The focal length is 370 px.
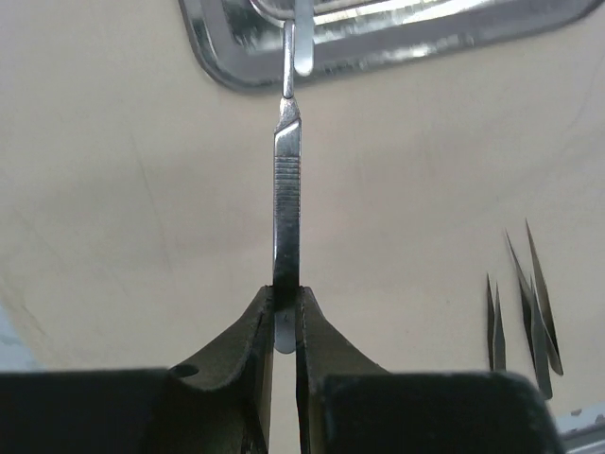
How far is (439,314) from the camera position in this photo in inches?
10.71

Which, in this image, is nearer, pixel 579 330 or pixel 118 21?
pixel 118 21

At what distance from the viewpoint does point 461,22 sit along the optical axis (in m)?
0.213

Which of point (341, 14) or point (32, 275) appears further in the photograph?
point (32, 275)

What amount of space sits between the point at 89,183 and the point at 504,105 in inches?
10.40

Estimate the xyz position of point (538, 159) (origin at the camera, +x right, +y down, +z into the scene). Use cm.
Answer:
(15.2, -4.7, 24.1)

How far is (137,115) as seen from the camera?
0.218 m

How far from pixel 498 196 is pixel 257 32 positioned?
0.185 metres

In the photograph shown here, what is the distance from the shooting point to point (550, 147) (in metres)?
0.239

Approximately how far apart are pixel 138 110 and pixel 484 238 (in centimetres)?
24.0

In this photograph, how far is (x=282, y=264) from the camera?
138 millimetres

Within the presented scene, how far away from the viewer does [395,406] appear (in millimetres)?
32

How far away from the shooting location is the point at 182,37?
0.678ft

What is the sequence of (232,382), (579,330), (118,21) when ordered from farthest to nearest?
(579,330)
(118,21)
(232,382)

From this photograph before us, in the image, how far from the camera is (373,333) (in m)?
0.274

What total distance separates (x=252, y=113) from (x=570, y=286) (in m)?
0.260

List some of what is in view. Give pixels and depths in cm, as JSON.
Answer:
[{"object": "slim ribbed steel handle", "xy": [285, 189], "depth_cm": 13.7}, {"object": "shiny rectangular steel tray", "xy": [397, 43], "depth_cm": 21.4}]

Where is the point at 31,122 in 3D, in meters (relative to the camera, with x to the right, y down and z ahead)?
(-0.164, -0.064, 0.215)
